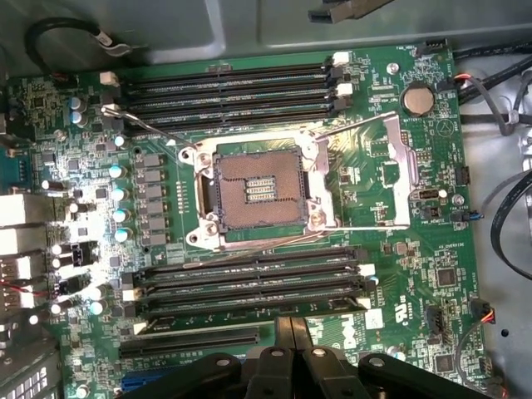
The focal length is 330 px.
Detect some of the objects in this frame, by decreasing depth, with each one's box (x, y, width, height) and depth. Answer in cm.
- black cable: [461, 114, 71, 12], 24.1 cm
- black cable: [453, 41, 79, 19], 23.8 cm
- black cable: [458, 57, 74, 48], 23.4 cm
- metal CPU socket: [214, 147, 94, 84], 22.0 cm
- black memory slot: [126, 64, 197, 25], 22.0 cm
- black memory slot: [136, 93, 189, 31], 21.9 cm
- black cable: [454, 321, 29, 71], 21.9 cm
- green motherboard: [8, 45, 470, 354], 21.9 cm
- black memory slot: [126, 110, 202, 26], 21.9 cm
- black memory slot: [140, 270, 217, 33], 21.8 cm
- black memory slot: [135, 260, 223, 28], 21.8 cm
- black memory slot: [140, 276, 219, 33], 21.6 cm
- black memory slot: [126, 79, 200, 32], 21.5 cm
- black expansion slot: [119, 328, 140, 31], 21.3 cm
- black memory slot: [144, 246, 223, 28], 21.3 cm
- black cable: [459, 74, 52, 62], 20.7 cm
- black cable: [24, 17, 92, 61], 17.1 cm
- black cable: [490, 170, 42, 111], 16.5 cm

